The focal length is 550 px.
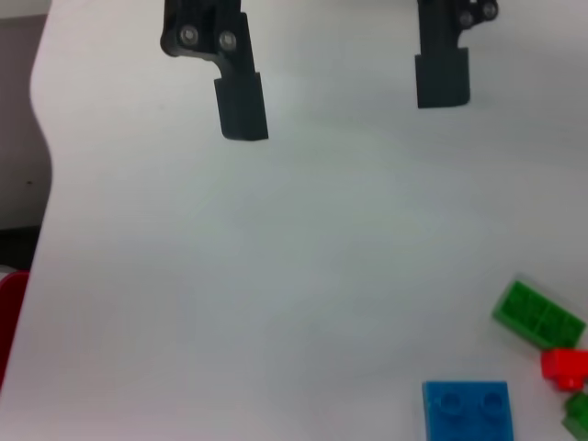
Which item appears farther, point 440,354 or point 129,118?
point 129,118

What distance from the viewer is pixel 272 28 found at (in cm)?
28.4

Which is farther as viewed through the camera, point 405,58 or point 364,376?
point 405,58

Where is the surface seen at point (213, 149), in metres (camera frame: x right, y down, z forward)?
(-0.040, -0.035, 0.261)

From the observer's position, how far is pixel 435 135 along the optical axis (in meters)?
0.261

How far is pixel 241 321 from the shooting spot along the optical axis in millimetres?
232

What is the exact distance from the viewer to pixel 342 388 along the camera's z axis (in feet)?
0.730

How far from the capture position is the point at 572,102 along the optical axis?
0.266 meters

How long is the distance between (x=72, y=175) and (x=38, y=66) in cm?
6.4

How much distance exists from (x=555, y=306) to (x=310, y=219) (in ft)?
0.349

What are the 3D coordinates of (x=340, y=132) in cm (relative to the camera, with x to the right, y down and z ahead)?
(1.9, -4.3, 26.2)

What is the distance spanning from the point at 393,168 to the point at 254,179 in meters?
0.064

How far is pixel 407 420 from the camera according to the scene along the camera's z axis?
0.218m

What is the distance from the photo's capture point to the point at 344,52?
0.278 meters

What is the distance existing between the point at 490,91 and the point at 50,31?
22.1 centimetres

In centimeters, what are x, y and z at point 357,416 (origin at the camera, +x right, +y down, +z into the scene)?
(2.3, 7.5, 21.9)

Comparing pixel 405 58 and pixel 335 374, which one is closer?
pixel 335 374

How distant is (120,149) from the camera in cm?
26.1

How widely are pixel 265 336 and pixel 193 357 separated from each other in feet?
0.100

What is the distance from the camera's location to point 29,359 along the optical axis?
0.746 feet

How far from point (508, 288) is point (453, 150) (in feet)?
0.221
